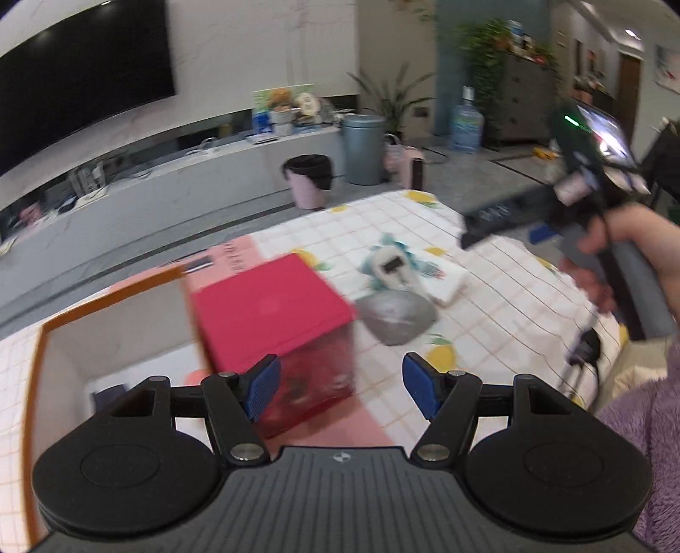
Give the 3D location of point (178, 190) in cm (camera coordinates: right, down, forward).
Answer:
(-83.4, -47.8, 142.6)

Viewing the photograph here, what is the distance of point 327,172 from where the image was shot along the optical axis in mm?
1446

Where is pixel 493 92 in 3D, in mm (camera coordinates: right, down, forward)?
(1303, -1622, 2110)

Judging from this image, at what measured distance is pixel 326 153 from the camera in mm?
1741

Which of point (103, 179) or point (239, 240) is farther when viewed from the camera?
point (103, 179)

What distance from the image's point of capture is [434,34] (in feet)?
5.929

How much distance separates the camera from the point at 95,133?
46.47 inches

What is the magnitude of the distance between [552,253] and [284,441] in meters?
1.382

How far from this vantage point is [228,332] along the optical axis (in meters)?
0.240

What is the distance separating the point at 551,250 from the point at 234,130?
1.823 meters

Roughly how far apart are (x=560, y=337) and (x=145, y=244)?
1.677 meters

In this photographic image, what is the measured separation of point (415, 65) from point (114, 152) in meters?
2.126

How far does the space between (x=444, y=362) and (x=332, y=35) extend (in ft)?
6.700

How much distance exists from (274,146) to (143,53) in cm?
92.3

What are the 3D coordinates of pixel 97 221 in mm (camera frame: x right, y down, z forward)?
(-1243, -318, 1249)

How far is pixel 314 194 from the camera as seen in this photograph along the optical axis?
1.471m

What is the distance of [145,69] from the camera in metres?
1.083

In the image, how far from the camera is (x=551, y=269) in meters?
0.477

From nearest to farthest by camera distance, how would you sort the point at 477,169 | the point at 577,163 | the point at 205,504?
the point at 205,504
the point at 577,163
the point at 477,169

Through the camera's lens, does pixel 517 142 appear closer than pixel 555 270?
No

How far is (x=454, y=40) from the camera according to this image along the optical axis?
6.142 ft

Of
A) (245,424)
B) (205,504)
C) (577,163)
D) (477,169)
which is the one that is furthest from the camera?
(477,169)

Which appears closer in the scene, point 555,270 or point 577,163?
point 577,163
